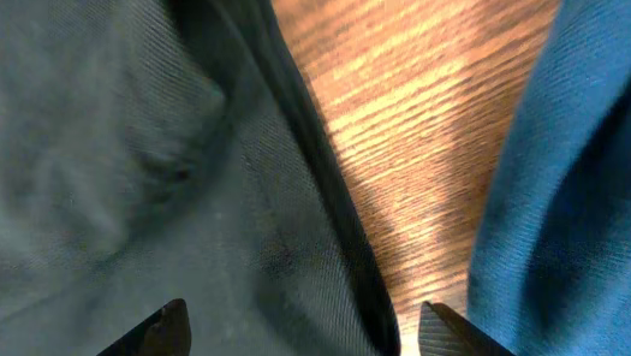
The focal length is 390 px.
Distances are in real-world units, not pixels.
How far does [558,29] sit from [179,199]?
103 mm

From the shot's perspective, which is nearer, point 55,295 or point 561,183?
point 561,183

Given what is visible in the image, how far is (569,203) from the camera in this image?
0.284 feet

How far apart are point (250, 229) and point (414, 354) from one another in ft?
0.201

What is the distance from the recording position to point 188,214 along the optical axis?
118 mm

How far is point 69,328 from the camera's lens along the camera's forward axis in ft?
0.459

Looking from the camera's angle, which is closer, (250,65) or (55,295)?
(250,65)

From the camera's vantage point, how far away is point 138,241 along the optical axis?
125mm

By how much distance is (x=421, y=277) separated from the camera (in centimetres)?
11.0

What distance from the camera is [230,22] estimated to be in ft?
0.337

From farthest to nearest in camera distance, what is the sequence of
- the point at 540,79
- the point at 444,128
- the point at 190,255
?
the point at 190,255 > the point at 444,128 > the point at 540,79

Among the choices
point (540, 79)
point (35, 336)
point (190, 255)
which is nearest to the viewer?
point (540, 79)

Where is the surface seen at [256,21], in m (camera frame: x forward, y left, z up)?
(0.102, 0.016, 0.041)

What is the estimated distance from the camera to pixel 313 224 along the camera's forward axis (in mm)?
108

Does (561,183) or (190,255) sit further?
(190,255)

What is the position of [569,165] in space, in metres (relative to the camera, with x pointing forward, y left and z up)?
(0.082, -0.054, 0.003)

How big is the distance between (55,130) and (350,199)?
0.310 feet

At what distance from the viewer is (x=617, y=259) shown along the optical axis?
80 millimetres

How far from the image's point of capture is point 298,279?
0.112 metres

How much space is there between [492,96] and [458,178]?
0.072ft

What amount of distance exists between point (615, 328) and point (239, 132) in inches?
4.37

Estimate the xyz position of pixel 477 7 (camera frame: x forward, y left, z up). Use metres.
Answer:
(0.092, -0.039, 0.040)

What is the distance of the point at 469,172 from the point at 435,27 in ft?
0.123
